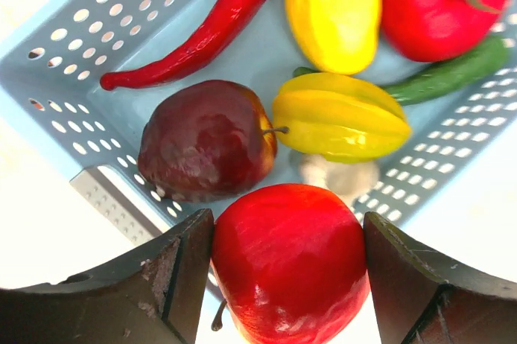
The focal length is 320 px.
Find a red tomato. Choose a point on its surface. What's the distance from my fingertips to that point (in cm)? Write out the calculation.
Where the fingertips would meet: pixel (286, 220), depth ≈ 14.9 cm
Red tomato: pixel (434, 26), depth ≈ 19.8 cm
Ahead = object depth − fingertip depth = 19.8 − 14.9 = 4.9 cm
Right of the fingertips ≈ 9.2 cm
Down from the fingertips ≈ -11.4 cm
Total distance = √(ahead² + right² + down²) = √(4.9² + 9.2² + (-11.4)²) = 15.4 cm
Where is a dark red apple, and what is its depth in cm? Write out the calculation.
Pixel: (205, 141)
Opposite edges: (141, 174), (266, 116)
Apparent size = √((266 − 141)² + (174 − 116)²) = 138 px
Physical size ≈ 8.2 cm
Distance = focal length × physical size / apparent size = 320 × 8.2 / 138 = 19.0 cm
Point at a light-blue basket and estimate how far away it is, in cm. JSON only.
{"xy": [54, 82], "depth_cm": 18.9}
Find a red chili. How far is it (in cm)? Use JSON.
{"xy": [189, 45], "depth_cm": 20.9}
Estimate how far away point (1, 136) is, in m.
0.227
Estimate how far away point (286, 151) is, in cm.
25.3
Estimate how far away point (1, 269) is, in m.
0.238
